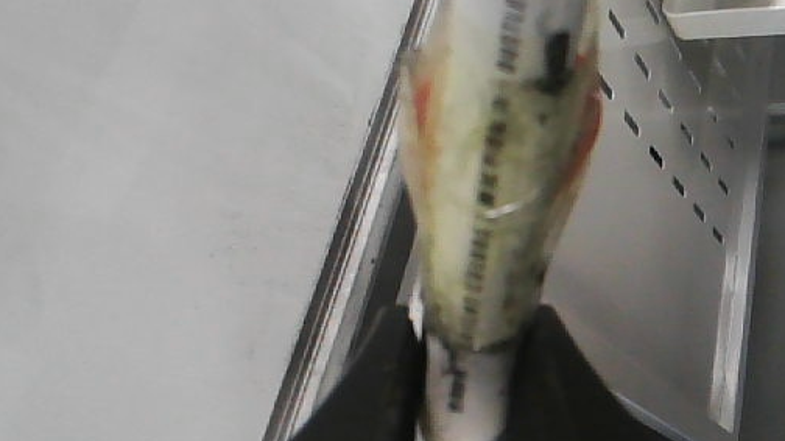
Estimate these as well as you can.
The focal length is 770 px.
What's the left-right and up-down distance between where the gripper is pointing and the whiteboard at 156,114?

Left by 70 millimeters and up by 16 millimeters.

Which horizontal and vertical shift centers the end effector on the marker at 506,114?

Right by 4 millimeters and up by 47 millimeters.

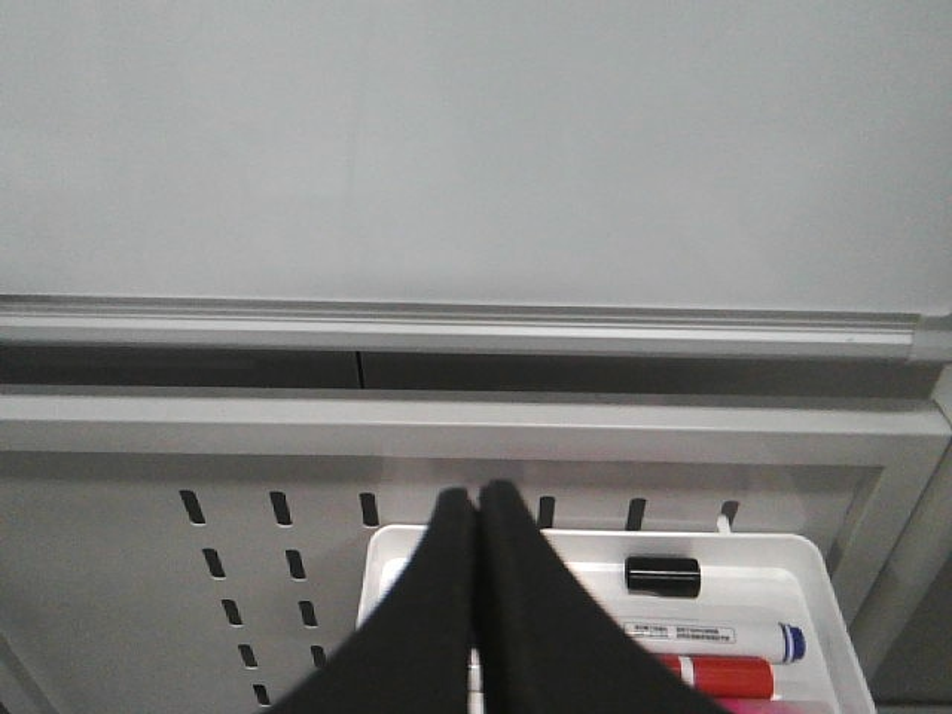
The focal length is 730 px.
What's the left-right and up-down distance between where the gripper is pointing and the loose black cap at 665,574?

Right by 83 millimeters and down by 139 millimeters.

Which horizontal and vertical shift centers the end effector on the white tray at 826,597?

Right by 148 millimeters and down by 141 millimeters.

